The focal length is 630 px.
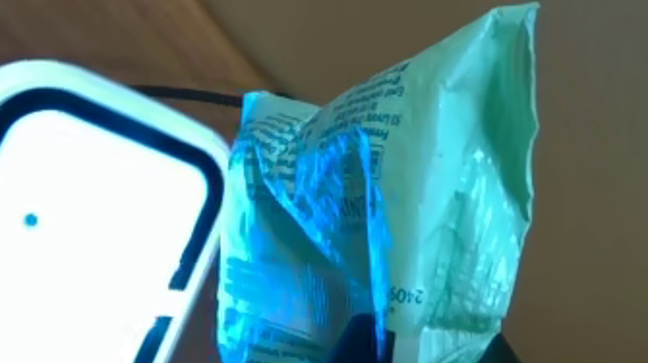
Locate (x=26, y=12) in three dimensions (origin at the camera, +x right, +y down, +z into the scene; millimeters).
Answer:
(-121, -70, 272)

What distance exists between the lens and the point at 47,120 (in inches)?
7.23

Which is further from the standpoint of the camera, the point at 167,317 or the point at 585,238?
the point at 585,238

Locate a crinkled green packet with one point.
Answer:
[389, 194]

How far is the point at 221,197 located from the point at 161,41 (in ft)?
0.42

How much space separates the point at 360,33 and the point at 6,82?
16.5 cm

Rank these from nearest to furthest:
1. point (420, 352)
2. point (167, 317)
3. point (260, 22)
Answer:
point (420, 352)
point (167, 317)
point (260, 22)

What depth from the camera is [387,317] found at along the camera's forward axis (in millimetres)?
85

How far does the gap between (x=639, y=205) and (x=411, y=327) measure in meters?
0.25

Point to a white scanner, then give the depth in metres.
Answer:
(31, 250), 0.189 metres

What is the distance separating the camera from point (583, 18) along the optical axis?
0.23 metres

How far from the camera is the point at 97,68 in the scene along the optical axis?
0.954 feet

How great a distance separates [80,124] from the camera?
0.19 metres

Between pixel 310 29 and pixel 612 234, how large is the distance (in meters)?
0.19

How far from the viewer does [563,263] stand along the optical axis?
35.5 cm

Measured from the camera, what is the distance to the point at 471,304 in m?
0.09

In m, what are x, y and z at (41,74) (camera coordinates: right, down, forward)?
(-0.075, -0.030, 0.181)

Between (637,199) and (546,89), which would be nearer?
(546,89)

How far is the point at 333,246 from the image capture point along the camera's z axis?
110 millimetres
